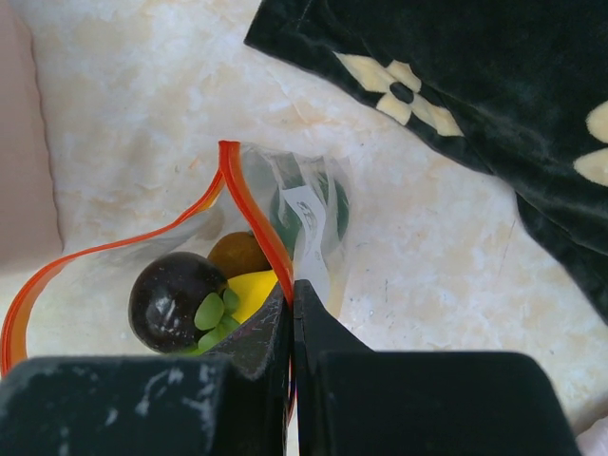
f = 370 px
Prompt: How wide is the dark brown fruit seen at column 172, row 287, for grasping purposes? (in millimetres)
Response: 43

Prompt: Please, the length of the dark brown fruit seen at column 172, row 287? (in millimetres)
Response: 63

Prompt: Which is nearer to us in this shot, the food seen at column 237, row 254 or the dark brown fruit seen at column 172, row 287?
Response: dark brown fruit

